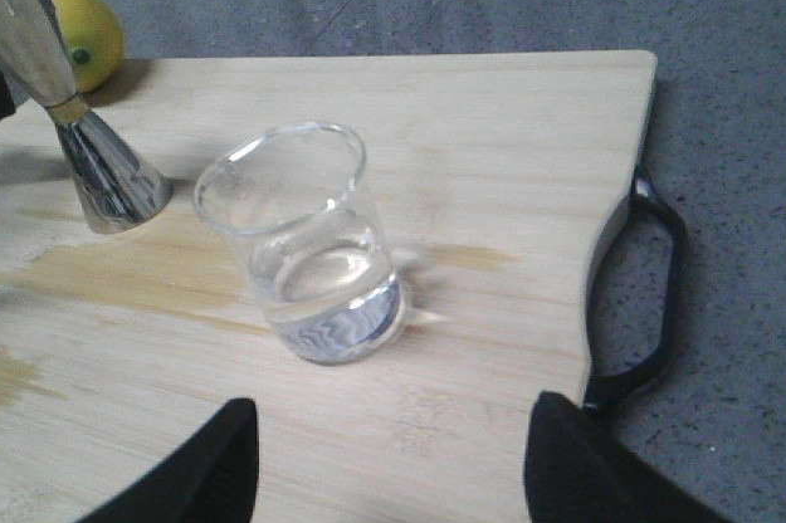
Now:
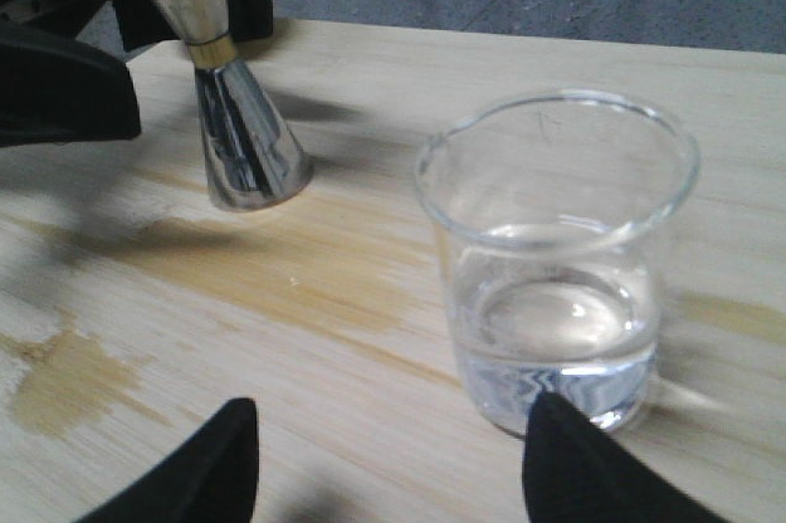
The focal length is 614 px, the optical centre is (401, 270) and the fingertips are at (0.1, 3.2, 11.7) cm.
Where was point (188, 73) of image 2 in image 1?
[52, 128]
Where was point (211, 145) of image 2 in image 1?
[81, 183]
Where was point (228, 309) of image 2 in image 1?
[107, 310]
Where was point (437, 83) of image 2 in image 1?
[274, 105]
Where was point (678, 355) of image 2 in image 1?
[425, 289]
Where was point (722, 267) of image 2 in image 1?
[462, 223]
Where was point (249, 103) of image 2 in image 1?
[106, 145]
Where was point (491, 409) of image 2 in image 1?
[293, 346]
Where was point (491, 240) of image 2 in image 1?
[260, 230]
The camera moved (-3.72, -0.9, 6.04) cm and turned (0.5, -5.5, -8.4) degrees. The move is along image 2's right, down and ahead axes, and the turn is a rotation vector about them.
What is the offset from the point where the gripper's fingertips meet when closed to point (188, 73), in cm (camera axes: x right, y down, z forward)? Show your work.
Match in image 1: (52, 128)
Lens distortion: too large to triangulate
Depth by eye ≈ 31.5 cm
Right of the camera ≈ -10.8 cm
Down from the camera ≈ -10.0 cm
From the fingertips = (right, down, depth) − fingertips = (-10.8, -10.0, 31.5) − (0.1, 3.2, 11.7) = (-10.9, -13.2, 19.8) cm
Between the fingers? no
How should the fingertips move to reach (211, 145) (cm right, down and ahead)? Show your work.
Match in image 1: (81, 183)
Lens distortion: small
With the camera's turn undone = (81, 183) rotated by (-0.5, 5.5, 8.4) degrees = (168, 152)
Parallax in x = 168 − 211 = -43 px
Pixels from centre = 168 − 401 = -233 px
Depth = (focal length × move right − pixels from centre × move ahead) / parallax = (614 × (-3.72) − (-233) × 6.04) / (-43) = (-2284.08 − (-1407.32)) / (-43) = -876.76 / (-43) = 20.4 cm
Right of the camera = (x − centre x) × depth / focal length = (211 − 401) × 20.4 / 614 = -6.3 cm
Down from the camera = (y − centre y) × depth / focal length = (145 − 270) × 20.4 / 614 = -4.2 cm
From the fingertips = (right, down, depth) − fingertips = (-6.3, -4.2, 20.4) − (0.1, 3.2, 11.7) = (-6.4, -7.4, 8.7) cm
Between the fingers? no
